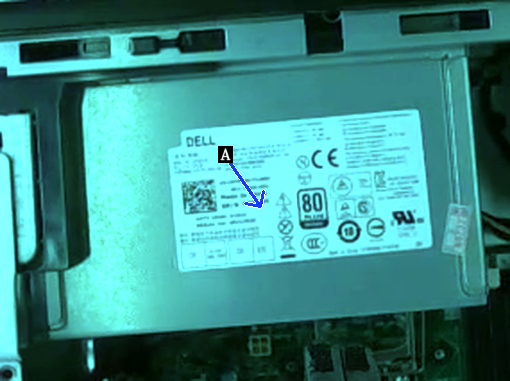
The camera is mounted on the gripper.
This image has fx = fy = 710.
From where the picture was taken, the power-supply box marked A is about 21.4 centimetres away.
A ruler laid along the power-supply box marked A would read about 11.7 centimetres.
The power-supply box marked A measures 7.6 centimetres across.
